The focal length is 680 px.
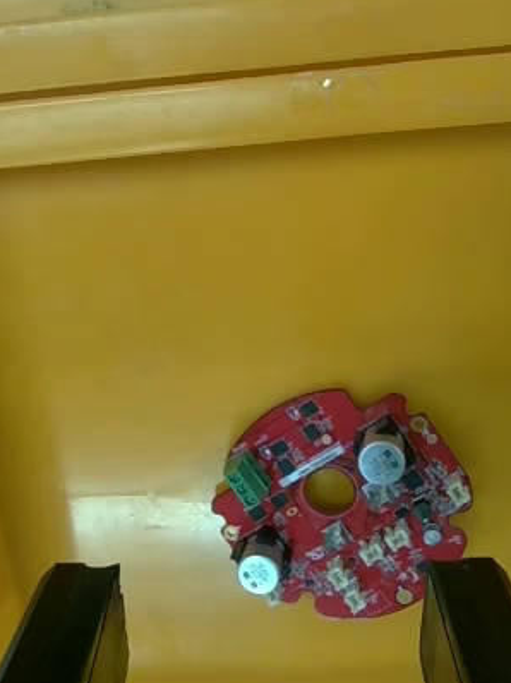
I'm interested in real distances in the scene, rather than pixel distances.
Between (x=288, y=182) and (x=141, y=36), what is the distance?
8.3 cm

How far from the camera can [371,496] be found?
0.248 metres

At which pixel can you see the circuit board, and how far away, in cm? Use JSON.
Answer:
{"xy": [340, 503], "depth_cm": 26.0}

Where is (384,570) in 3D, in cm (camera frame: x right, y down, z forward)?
(4.8, 8.4, 25.8)

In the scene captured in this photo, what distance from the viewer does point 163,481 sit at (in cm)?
26.9

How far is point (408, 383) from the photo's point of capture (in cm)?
24.2

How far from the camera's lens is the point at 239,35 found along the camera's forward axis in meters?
0.141

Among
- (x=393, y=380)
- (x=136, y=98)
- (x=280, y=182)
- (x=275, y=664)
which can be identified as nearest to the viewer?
(x=136, y=98)

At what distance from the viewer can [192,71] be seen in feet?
0.476

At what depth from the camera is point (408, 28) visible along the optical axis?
0.137 meters

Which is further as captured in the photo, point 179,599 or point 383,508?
point 179,599

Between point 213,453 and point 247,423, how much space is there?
0.019 m

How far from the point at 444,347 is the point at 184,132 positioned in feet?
0.420

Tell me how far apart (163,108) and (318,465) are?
14.8cm

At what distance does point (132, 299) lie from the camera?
0.783ft

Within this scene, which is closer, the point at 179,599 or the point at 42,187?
the point at 42,187

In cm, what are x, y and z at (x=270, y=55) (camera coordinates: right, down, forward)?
(0.3, -6.3, 14.2)

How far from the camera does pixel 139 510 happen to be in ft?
0.903
